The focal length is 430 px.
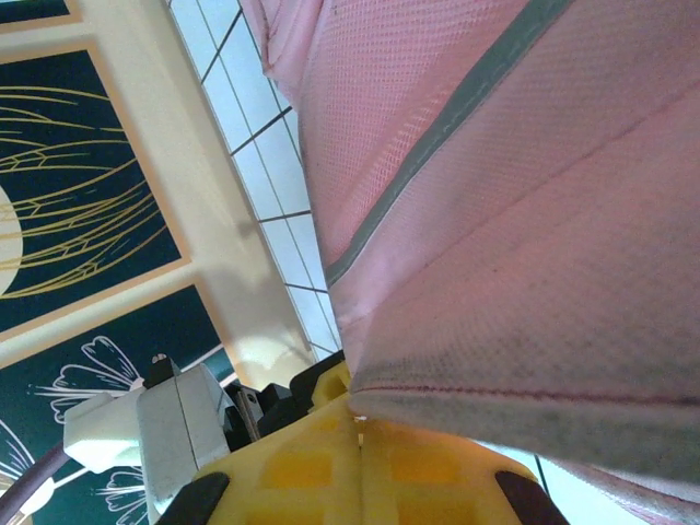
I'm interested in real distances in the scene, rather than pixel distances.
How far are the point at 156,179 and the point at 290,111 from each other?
0.31 m

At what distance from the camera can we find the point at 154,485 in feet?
0.39

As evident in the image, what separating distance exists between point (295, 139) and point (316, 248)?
0.13 meters

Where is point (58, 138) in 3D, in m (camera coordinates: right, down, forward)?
(-0.385, -0.170, 0.566)

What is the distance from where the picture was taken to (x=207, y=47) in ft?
1.67

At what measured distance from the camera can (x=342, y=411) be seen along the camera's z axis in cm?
8.5

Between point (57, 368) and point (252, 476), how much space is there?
0.65 m

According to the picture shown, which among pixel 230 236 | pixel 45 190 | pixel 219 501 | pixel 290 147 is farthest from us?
pixel 230 236

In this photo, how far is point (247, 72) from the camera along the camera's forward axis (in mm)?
450

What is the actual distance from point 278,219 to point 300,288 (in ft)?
0.34

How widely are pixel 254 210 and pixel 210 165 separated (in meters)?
0.11

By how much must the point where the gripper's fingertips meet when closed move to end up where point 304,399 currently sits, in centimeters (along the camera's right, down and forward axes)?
(-2.1, 2.2, 9.1)

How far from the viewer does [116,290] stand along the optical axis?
608 millimetres

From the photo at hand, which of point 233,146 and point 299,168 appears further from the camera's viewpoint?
point 233,146

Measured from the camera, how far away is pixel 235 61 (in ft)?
1.51

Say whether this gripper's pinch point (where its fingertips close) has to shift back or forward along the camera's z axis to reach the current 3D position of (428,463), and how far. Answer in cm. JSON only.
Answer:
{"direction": "back", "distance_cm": 2.3}

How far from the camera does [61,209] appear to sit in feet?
1.88

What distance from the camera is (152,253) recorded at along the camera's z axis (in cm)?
62.8

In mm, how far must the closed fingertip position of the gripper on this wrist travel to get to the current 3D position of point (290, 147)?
384

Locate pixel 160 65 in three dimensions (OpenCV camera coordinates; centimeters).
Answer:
(-27.4, -29.2, 61.8)

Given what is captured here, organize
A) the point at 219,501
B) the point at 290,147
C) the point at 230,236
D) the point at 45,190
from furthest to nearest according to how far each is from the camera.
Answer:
the point at 230,236 → the point at 45,190 → the point at 290,147 → the point at 219,501

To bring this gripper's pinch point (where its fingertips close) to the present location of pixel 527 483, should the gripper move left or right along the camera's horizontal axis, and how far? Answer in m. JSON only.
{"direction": "right", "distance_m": 0.022}

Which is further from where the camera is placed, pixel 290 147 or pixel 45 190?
pixel 45 190

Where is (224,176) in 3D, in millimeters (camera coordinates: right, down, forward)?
(-190, -137, 655)

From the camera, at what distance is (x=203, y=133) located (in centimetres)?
64.2

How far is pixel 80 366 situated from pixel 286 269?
0.31 metres
